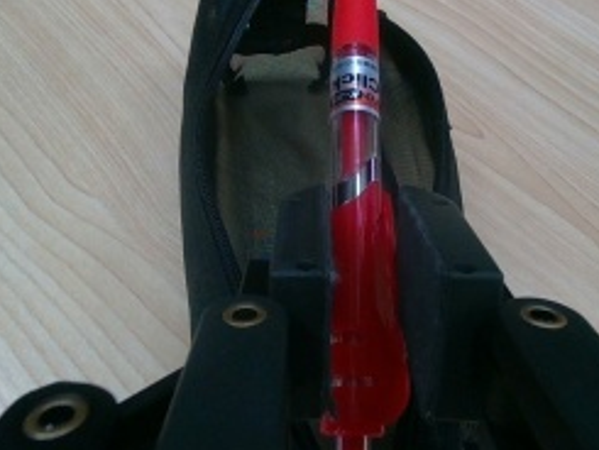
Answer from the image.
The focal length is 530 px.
I want to know how far the red pen is from the camera.
Answer: 14.0 centimeters
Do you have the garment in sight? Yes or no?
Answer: no
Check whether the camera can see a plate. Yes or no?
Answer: no
